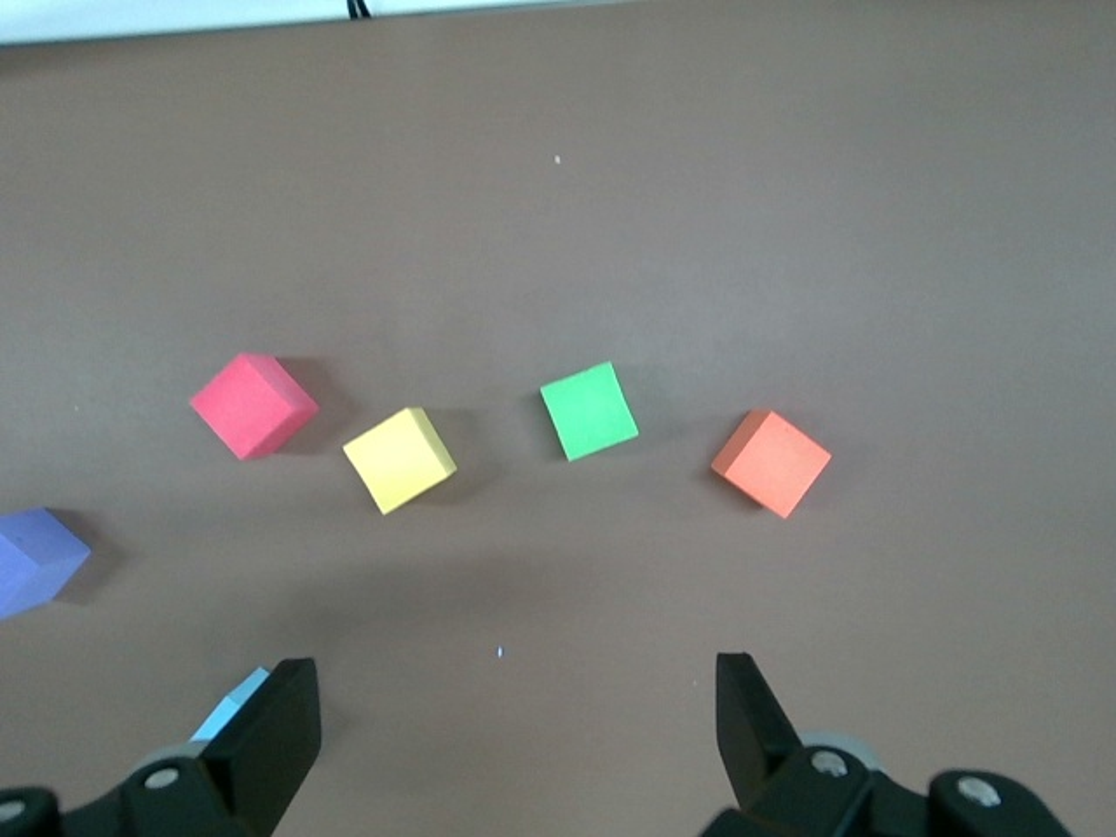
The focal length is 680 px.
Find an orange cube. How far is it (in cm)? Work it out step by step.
Pixel: (773, 462)
Opposite edges: (733, 434), (808, 488)
Apparent span = √((808 − 733)² + (488 − 434)²) = 92 px
Actual span ≈ 7.2 cm
Distance from the camera = focal length × actual span ÷ apparent span = 680 × 7.2 ÷ 92 = 53.2 cm
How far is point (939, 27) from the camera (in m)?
0.561
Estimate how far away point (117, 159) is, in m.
0.583
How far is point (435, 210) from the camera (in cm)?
57.8
